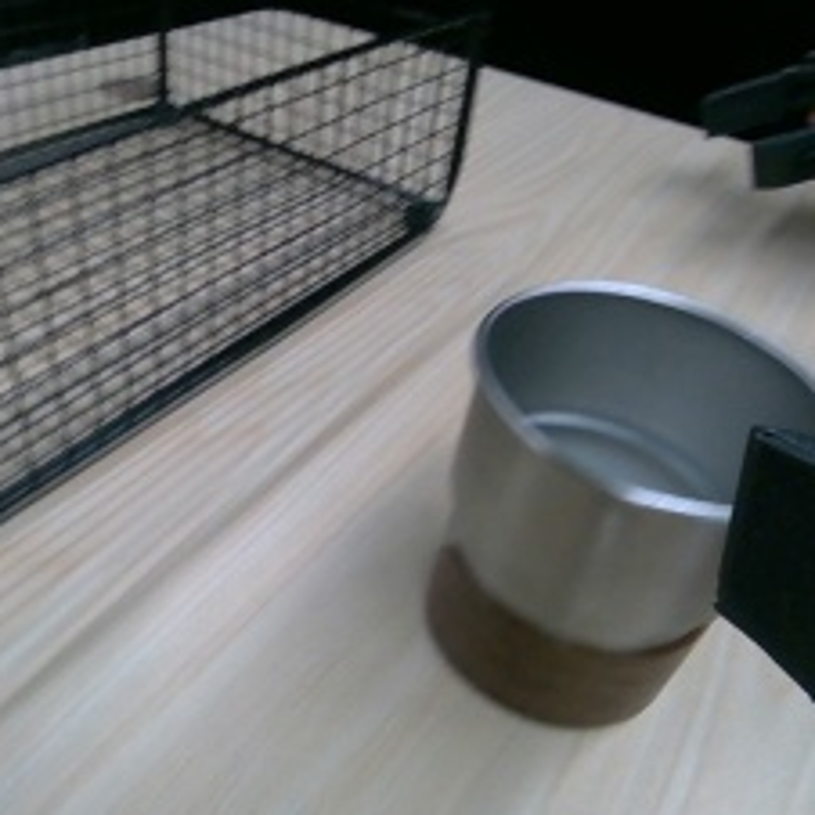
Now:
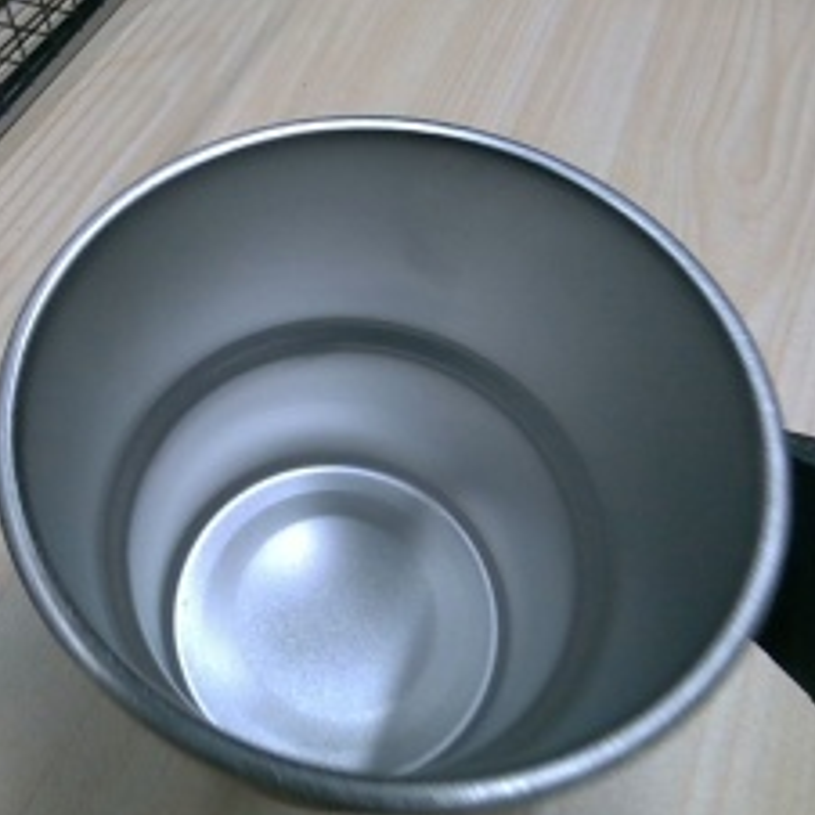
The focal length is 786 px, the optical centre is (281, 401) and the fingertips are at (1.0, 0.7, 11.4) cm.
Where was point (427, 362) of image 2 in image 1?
[634, 444]
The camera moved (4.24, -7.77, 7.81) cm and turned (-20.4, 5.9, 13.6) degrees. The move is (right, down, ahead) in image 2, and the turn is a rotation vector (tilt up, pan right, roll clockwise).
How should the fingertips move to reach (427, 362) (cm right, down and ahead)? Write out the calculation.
Same point in image 1: (634, 444)
Lens distortion: small
Corrected for the turn = (634, 444) rotated by (20.4, -5.9, -13.6) degrees = (526, 84)
Disparity in y = 84 - 362 = -278 px
Pixels from centre = 84 - 401 = -317 px
Depth = (focal length × move down - pixels from centre × move ahead) / disparity = (786 × (-7.77) - (-317) × 7.81) / (-278) = (-6107.22 - (-2475.77)) / (-278) = -3631.45 / (-278) = 13.1 cm
Right of the camera = (x - centre x) × depth / focal length = (427 - 281) × 13.1 / 786 = 2.4 cm
Down from the camera = (y - centre y) × depth / focal length = (362 - 401) × 13.1 / 786 = -0.7 cm
From the fingertips = (right, down, depth) - fingertips = (2.4, -0.7, 13.1) - (1.0, 0.7, 11.4) = (1.4, -1.4, 1.7) cm
Is that point where the fingertips would close? no
